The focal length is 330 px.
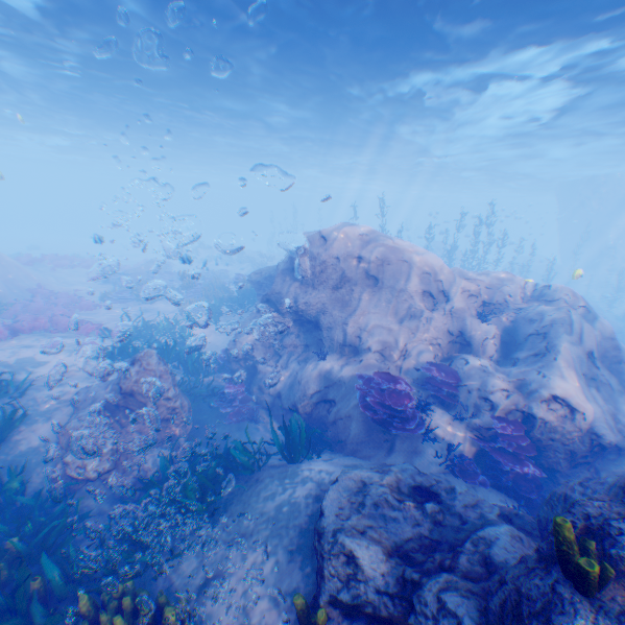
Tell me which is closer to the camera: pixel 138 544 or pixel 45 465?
pixel 138 544

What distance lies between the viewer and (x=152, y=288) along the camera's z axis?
2272cm

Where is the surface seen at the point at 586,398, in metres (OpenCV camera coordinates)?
(6.46, 2.01, 7.71)

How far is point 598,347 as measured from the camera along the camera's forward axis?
31.9ft

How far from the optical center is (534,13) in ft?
34.8

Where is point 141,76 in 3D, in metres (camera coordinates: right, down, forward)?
(-9.29, -12.85, 18.33)

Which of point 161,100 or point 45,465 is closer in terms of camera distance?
point 45,465

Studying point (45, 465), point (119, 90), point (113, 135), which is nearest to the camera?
point (45, 465)

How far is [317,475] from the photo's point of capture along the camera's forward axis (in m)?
6.67

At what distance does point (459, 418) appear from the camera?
26.4 feet

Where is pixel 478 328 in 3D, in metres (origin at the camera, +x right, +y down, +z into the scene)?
(4.93, 0.46, 9.79)

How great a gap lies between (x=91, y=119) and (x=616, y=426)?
37715mm

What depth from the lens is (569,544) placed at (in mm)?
3001

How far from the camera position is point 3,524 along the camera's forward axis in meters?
5.73

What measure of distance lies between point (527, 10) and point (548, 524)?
1447 cm

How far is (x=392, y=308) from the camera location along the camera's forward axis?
10.5 metres

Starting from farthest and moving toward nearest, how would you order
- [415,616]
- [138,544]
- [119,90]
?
[119,90], [138,544], [415,616]

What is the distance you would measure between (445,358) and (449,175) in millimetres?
40395

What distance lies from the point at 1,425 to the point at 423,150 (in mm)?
33276

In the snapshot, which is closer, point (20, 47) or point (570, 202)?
point (20, 47)

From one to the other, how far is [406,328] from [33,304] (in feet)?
65.2

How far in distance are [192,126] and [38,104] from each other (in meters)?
10.7

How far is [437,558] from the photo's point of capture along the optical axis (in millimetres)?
4321
